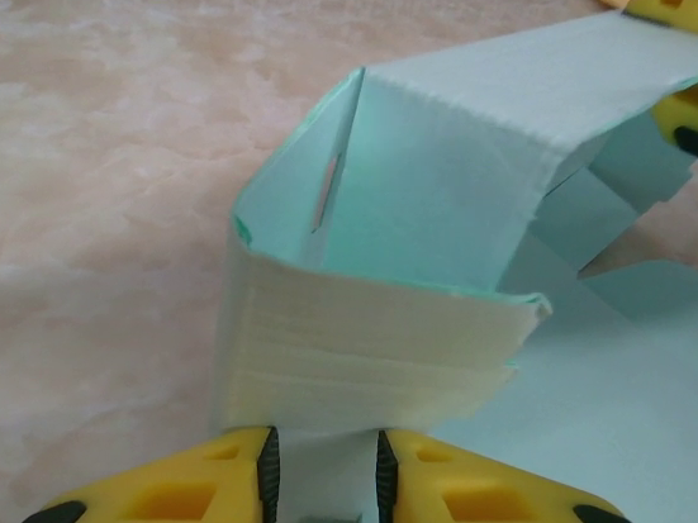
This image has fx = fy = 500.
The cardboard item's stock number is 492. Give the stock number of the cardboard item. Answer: 492
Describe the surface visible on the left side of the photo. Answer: Pinkish-beige, marble-patterned surface
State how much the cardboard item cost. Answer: Can't tell from the photo
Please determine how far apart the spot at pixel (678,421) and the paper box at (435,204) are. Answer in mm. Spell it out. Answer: One hundred sixty millimetres
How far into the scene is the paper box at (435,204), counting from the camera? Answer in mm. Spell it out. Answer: Eighty-three millimetres
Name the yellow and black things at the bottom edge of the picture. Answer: Gripper fingers
